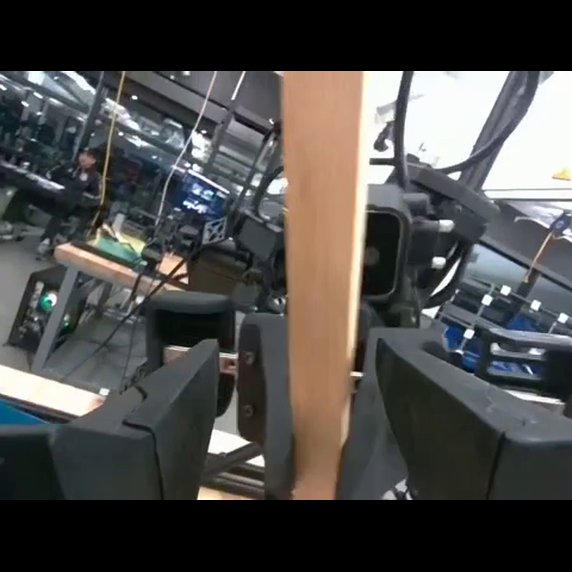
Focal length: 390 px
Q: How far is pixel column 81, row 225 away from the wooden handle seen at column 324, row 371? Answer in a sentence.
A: Going straight from pixel column 81, row 225 to the wooden handle seen at column 324, row 371 covers 4388 millimeters.
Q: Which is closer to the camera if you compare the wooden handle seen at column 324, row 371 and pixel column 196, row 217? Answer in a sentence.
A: Comparing the wooden handle seen at column 324, row 371 with pixel column 196, row 217, the nearer to the camera is the wooden handle seen at column 324, row 371.
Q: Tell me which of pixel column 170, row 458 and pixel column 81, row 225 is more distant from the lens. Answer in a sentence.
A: Comparing pixel column 170, row 458 with pixel column 81, row 225, the object at greater depth is pixel column 81, row 225.
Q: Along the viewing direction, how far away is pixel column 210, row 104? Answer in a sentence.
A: The distance from the camera to pixel column 210, row 104 comes out to 4525 millimeters.
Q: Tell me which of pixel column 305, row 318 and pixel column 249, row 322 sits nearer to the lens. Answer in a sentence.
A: Checking pixel column 305, row 318 against pixel column 249, row 322, the one with less depth is pixel column 305, row 318.
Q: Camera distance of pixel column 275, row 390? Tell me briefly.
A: Pixel column 275, row 390 is at a depth of 128 millimeters.
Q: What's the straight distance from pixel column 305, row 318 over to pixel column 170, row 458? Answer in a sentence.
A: Pixel column 305, row 318 and pixel column 170, row 458 sit about 47 millimeters from each other.
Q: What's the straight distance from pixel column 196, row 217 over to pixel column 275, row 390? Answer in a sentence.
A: The estimated distance from pixel column 275, row 390 to pixel column 196, row 217 is 3369 millimeters.
